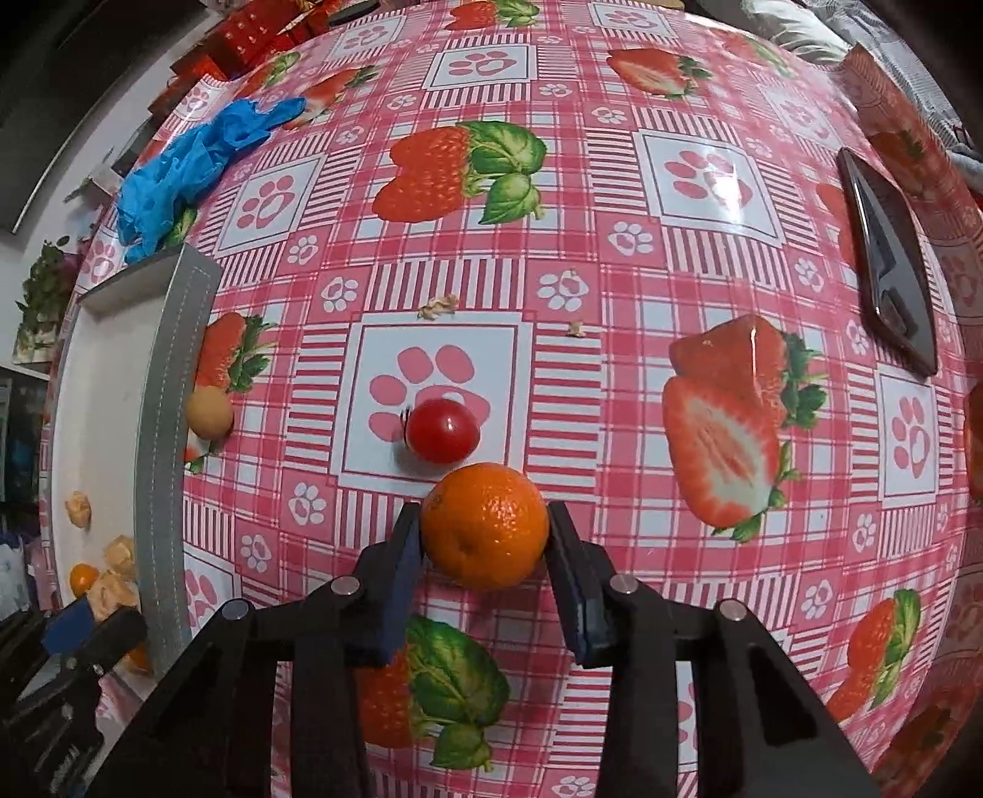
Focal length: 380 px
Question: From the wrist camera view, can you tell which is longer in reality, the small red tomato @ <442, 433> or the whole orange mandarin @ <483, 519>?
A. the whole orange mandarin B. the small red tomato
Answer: A

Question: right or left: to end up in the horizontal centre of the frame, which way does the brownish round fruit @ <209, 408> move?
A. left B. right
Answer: B

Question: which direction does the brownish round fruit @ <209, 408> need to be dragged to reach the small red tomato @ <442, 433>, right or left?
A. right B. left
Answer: A

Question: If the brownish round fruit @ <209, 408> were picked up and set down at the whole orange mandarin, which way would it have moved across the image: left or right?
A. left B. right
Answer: B

